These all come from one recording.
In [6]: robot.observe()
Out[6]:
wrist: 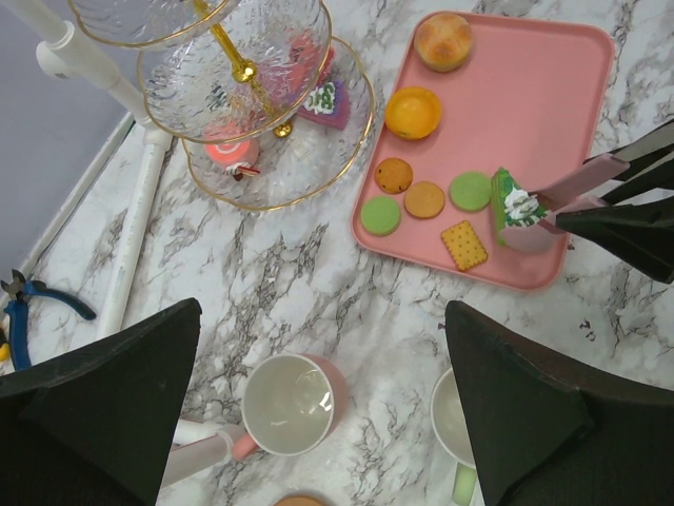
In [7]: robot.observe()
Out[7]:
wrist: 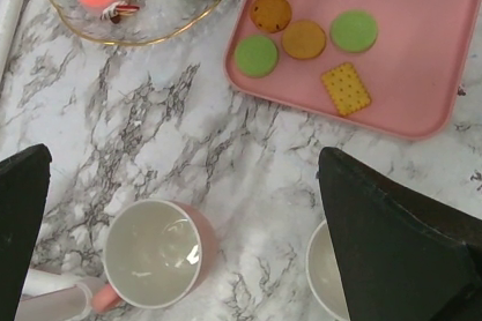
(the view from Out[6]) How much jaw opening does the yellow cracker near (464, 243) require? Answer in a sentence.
The yellow cracker near (464, 243) is roughly 1.3 inches across.

